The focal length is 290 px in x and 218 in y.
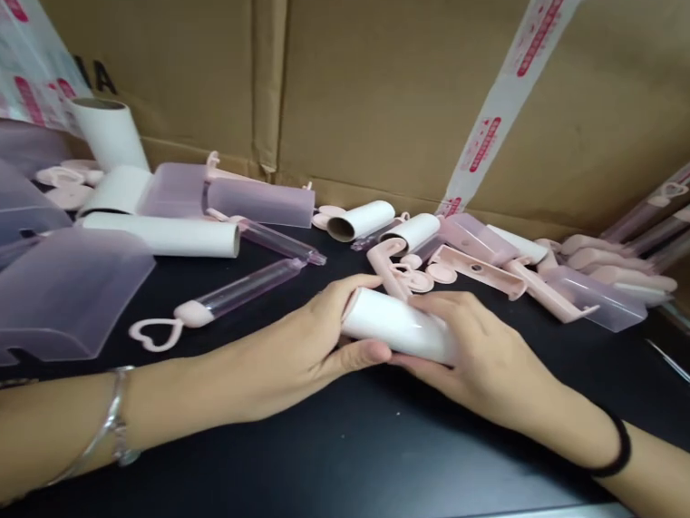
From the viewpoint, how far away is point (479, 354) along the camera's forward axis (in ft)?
0.566

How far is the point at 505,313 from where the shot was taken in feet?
1.072

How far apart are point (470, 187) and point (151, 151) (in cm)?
45.2

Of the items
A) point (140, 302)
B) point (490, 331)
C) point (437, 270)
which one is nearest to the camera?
point (490, 331)

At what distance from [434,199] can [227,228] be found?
0.313 metres

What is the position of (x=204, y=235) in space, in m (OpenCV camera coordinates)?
(-0.129, -0.029, 0.297)

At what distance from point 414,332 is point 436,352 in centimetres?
2.7

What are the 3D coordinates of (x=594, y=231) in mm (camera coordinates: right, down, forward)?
(489, -72, 491)

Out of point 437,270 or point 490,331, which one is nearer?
point 490,331

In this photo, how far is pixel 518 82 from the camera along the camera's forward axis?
1.042 ft

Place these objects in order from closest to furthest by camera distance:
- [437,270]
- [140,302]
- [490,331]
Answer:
[490,331]
[140,302]
[437,270]

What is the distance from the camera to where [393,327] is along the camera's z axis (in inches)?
8.06

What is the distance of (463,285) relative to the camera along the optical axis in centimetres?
35.0

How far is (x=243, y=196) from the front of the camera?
411 millimetres

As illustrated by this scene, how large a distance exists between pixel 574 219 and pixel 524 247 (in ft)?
0.479

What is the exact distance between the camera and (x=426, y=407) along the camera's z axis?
210 millimetres

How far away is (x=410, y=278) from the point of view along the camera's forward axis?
1.089 ft

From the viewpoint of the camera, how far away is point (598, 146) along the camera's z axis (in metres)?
0.363

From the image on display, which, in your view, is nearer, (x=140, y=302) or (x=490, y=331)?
(x=490, y=331)

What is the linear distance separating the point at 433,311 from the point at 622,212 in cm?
55.0

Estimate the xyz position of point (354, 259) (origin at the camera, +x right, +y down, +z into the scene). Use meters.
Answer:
(0.017, 0.001, 0.422)

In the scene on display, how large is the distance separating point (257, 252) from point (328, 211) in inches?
6.21
